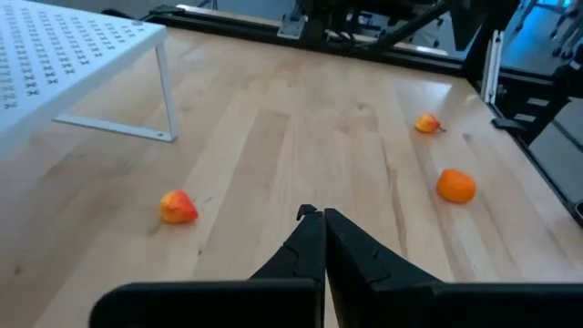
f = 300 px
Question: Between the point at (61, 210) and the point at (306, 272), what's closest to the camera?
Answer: The point at (306, 272)

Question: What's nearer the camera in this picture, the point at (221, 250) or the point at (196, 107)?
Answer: The point at (221, 250)

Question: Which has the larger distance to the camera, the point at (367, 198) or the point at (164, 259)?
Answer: The point at (367, 198)

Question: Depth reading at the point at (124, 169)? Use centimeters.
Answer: ~32.4 centimeters

